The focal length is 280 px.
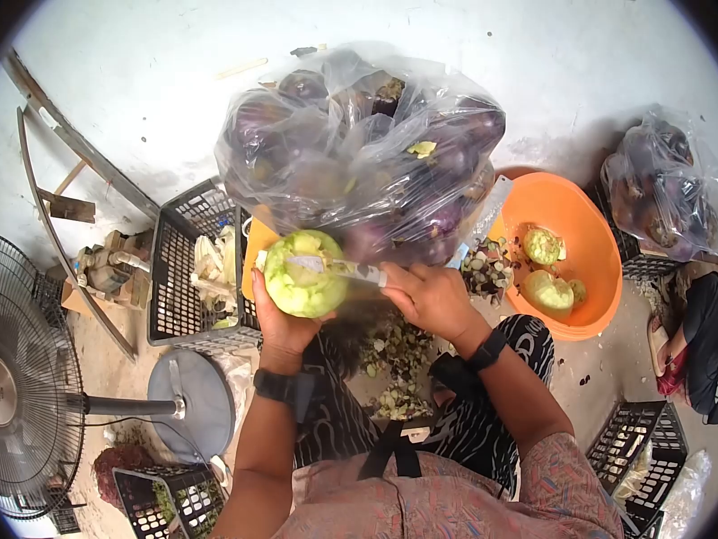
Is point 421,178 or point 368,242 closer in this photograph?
point 421,178

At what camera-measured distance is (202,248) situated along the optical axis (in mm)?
905

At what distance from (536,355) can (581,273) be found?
2.074ft

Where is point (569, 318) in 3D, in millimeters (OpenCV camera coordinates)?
(624, 134, 633)

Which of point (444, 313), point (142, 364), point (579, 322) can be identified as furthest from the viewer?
point (142, 364)

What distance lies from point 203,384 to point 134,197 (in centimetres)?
74.9

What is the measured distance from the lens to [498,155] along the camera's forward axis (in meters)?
0.79

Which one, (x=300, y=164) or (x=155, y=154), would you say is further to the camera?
(x=155, y=154)

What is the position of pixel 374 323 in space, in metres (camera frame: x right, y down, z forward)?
(0.047, 0.163, 0.817)

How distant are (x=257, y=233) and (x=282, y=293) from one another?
0.35 meters

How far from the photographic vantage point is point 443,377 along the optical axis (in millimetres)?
336

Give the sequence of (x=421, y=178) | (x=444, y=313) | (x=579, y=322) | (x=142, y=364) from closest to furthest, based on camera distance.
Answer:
(x=444, y=313), (x=421, y=178), (x=579, y=322), (x=142, y=364)

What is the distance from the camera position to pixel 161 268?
69.4 cm

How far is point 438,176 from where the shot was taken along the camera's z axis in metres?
0.34

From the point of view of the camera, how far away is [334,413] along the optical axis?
0.37 metres

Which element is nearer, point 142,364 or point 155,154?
point 155,154

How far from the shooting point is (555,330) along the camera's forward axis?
0.54 meters

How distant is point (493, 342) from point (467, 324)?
4.0cm

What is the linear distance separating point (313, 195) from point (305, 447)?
36.3cm

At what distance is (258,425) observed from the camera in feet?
0.95

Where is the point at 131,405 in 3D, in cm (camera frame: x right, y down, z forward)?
(-65.5, 37.8, 51.4)

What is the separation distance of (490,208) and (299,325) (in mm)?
482

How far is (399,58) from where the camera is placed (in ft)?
1.03
